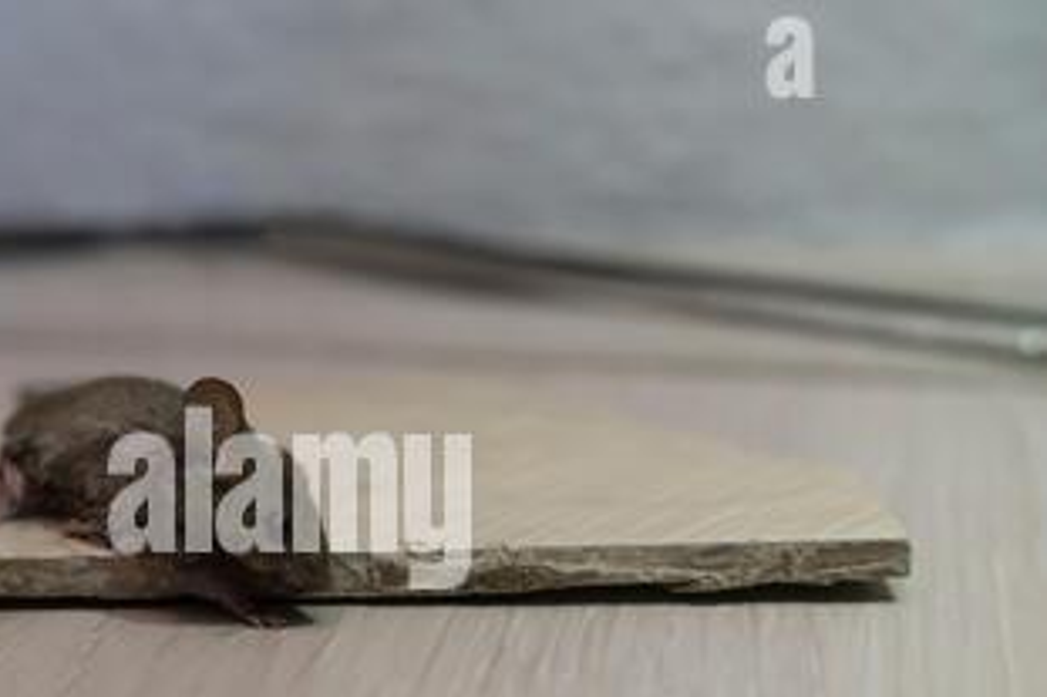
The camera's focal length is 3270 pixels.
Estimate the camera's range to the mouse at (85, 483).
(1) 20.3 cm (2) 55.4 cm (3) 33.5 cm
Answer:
(2) 55.4 cm
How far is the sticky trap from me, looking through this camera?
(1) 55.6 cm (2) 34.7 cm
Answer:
(1) 55.6 cm
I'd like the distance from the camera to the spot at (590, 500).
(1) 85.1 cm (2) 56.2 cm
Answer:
(2) 56.2 cm
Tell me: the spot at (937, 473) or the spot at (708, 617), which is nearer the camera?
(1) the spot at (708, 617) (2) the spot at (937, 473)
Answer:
(1) the spot at (708, 617)
